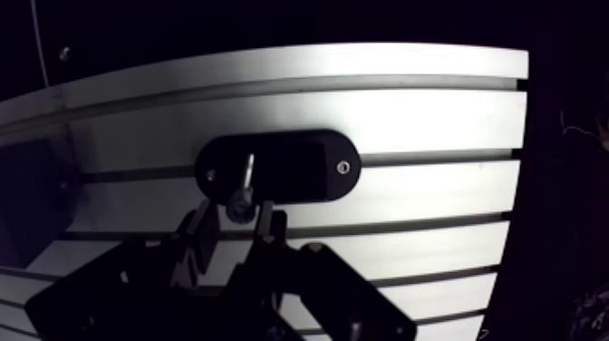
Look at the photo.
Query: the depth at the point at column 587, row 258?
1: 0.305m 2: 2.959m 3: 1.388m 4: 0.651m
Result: 3
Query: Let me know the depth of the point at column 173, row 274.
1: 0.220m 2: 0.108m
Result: 2
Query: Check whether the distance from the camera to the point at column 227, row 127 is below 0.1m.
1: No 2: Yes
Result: 1
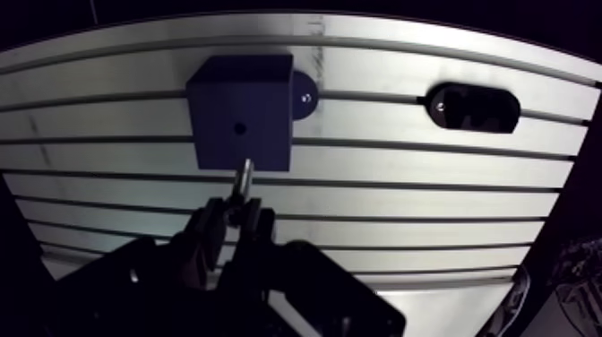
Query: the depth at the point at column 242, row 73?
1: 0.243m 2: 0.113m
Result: 1
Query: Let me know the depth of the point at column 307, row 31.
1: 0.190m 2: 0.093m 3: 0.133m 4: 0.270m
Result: 4
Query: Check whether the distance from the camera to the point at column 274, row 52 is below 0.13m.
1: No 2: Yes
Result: 1
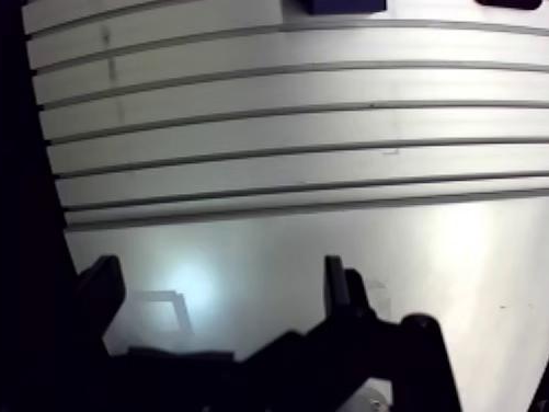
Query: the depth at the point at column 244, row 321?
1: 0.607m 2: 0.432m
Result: 1
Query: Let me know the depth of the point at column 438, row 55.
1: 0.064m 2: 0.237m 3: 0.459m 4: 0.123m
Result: 3
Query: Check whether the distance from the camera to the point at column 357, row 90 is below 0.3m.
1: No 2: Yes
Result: 1
